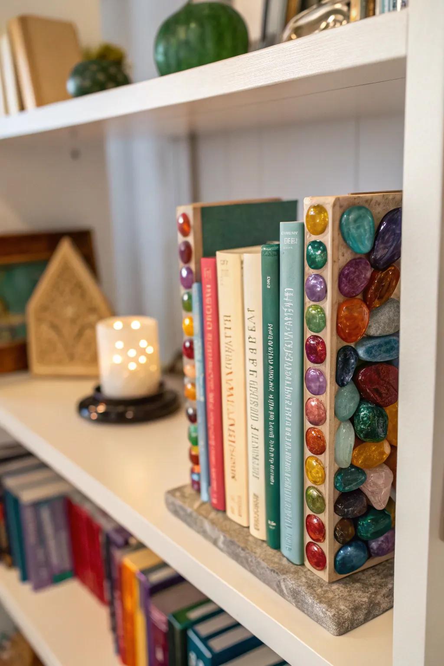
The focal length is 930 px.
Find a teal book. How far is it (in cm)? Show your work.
Pixel: (292, 390)
Opposite edges: (292, 222), (295, 563)
Span in pixels = √((295 − 292)² + (563 − 222)²) = 341 px
True span ≈ 21.9 cm
Depth = focal length × true span / span in pixels = 930 × 21.9 / 341 = 59.7 cm
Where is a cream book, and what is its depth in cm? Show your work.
Pixel: (253, 389)
Opposite edges: (252, 253), (257, 537)
Span in pixels = √((257 − 252)² + (537 − 253)²) = 284 px
True span ≈ 19.4 cm
Depth = focal length × true span / span in pixels = 930 × 19.4 / 284 = 63.5 cm
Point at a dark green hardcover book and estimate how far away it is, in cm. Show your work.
Pixel: (272, 392)
Opposite edges: (269, 243), (277, 549)
Span in pixels = √((277 − 269)² + (549 − 243)²) = 306 px
True span ≈ 20.3 cm
Depth = focal length × true span / span in pixels = 930 × 20.3 / 306 = 61.7 cm
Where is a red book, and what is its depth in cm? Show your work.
Pixel: (212, 381)
Opposite edges: (208, 257), (218, 509)
Span in pixels = √((218 − 208)² + (509 − 257)²) = 252 px
True span ≈ 18.3 cm
Depth = focal length × true span / span in pixels = 930 × 18.3 / 252 = 67.5 cm
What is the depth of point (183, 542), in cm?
68.7
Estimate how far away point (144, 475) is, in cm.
81.0
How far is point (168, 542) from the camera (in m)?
0.69
